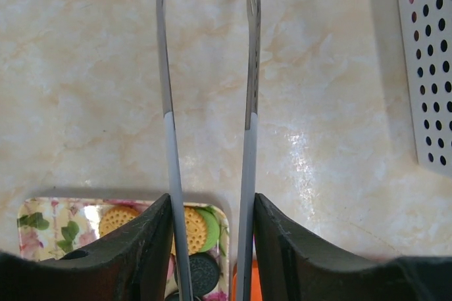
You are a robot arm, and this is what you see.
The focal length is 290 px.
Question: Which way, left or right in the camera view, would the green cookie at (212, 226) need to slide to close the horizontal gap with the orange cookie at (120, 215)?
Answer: left

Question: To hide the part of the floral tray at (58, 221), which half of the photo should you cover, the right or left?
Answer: left

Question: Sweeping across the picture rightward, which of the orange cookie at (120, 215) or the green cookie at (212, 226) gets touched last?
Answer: the green cookie

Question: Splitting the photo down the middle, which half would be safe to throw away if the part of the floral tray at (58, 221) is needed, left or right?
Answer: right

